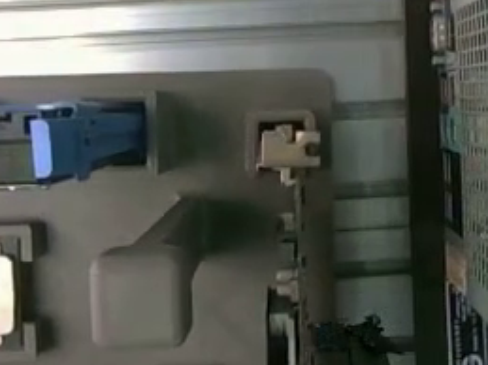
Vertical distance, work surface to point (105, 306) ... 14.4 centimetres
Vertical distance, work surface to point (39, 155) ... 16.4 centimetres
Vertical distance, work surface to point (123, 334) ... 14.5 centimetres
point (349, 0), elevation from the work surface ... 0.0 centimetres
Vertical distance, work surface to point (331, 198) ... 0.0 centimetres
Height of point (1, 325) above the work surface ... 2.2 centimetres
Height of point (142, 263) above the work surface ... 14.3 centimetres
